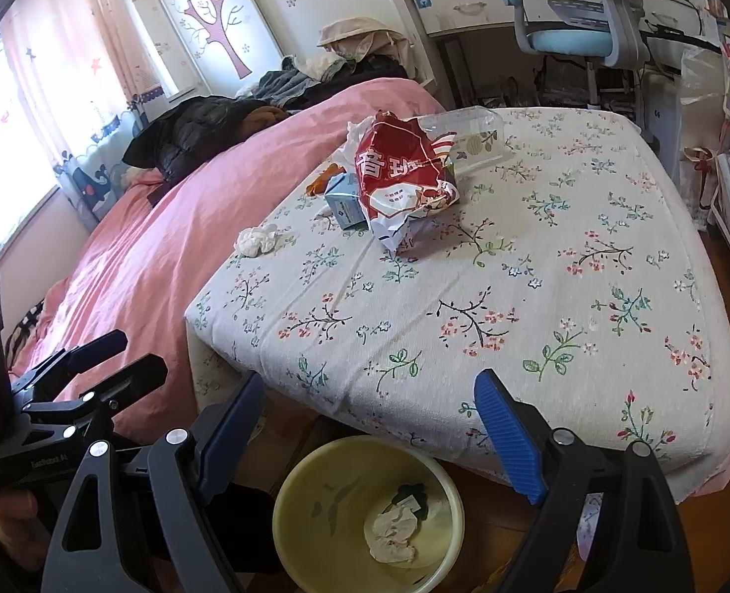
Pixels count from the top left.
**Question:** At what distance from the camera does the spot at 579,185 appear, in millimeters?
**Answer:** 221 mm

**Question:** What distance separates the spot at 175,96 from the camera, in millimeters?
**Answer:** 1201 mm

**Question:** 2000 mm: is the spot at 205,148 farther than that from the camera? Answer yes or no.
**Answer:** no

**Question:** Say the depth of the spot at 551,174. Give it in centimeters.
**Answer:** 24.8 cm

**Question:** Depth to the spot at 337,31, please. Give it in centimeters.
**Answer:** 80.6 cm

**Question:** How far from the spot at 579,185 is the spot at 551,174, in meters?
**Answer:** 0.036 m

